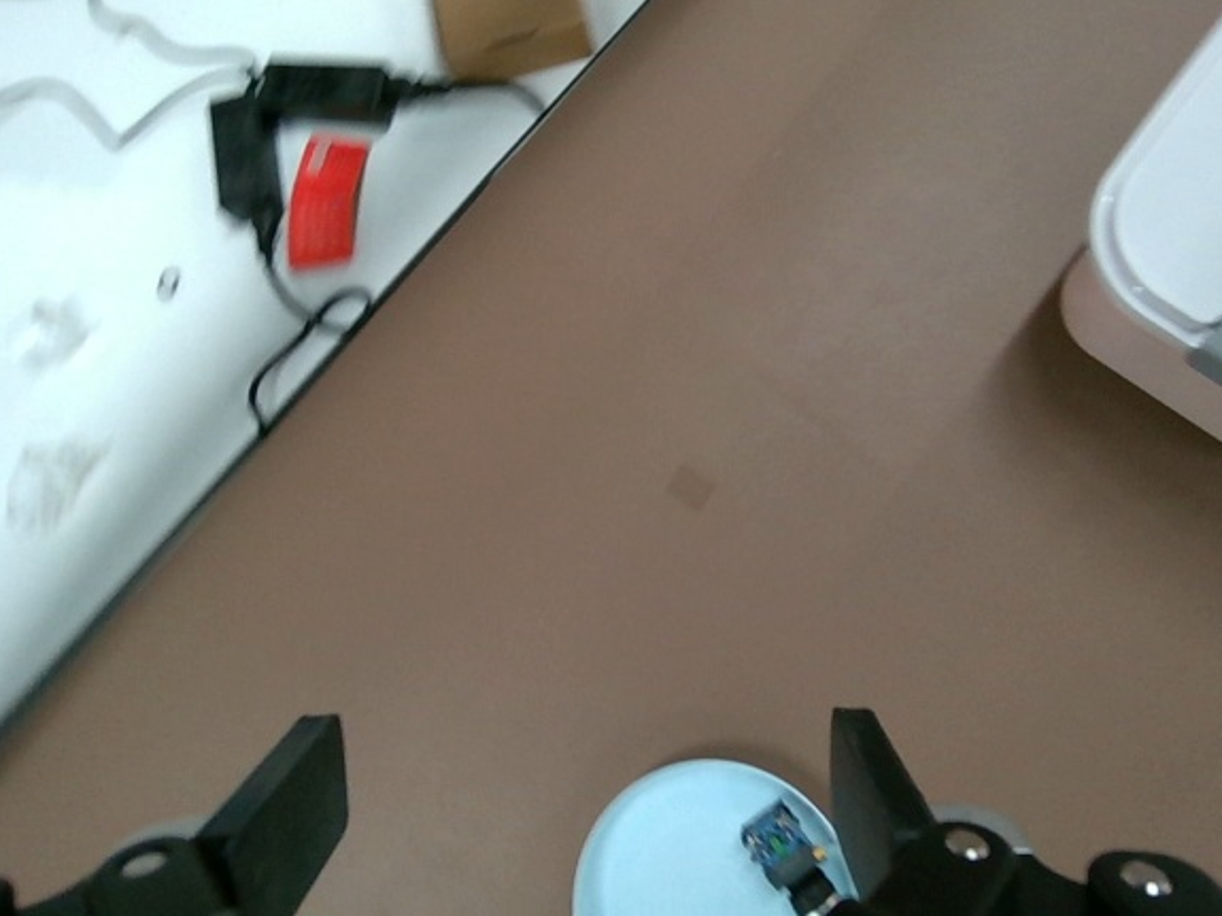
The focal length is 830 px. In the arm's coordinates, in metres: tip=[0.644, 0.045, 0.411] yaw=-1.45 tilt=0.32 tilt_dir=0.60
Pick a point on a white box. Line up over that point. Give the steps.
White box: at (1193, 287)
Spot straight below the gripper: (726, 619)
Error right in the image: about 0.258 m
Error up in the image: about 0.170 m
Image right, in the arm's axes = (cos(yaw), sin(yaw)) = (cos(-1.45), sin(-1.45)) = (0.121, -0.993)
Image up, in the arm's axes = (-sin(yaw), cos(yaw)) = (0.993, 0.121)
Move = error right * image right + error up * image up = 0.258 * (0.121, -0.993) + 0.170 * (0.993, 0.121) = (0.200, -0.236) m
Target = tip + move = (0.644, 0.045) + (0.200, -0.236) = (0.844, -0.191) m
Length of the move = sqrt(0.200^2 + (-0.236)^2) = 0.309 m
Lined up before the move (within 0.02 m)? 0.309 >= 0.02, so no
